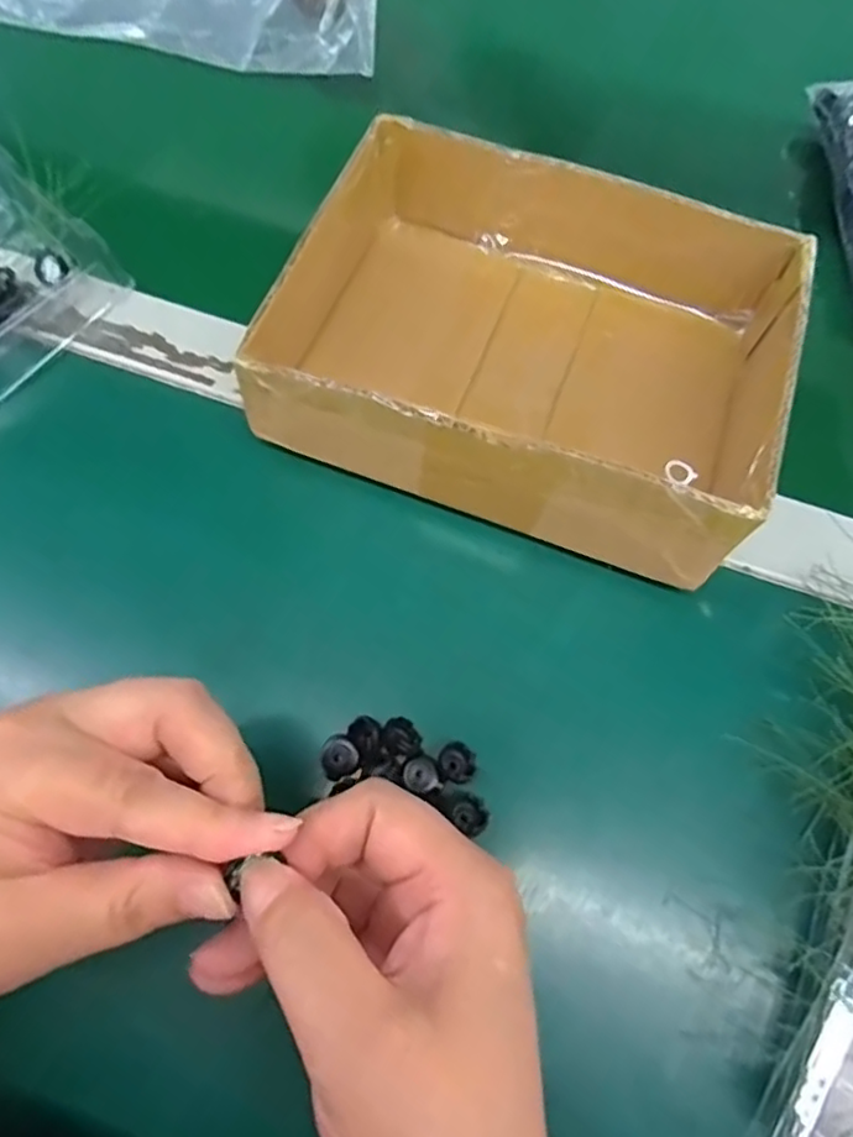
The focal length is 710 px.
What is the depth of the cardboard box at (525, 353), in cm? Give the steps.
Opposite edges: (273, 283), (784, 451)
Real span ≈ 23.4 cm
Apparent span = √((784 − 273)² + (451 − 283)²) = 538 px
Depth = focal length × real span ÷ apparent span = 710 × 23.4 ÷ 538 = 30.9 cm
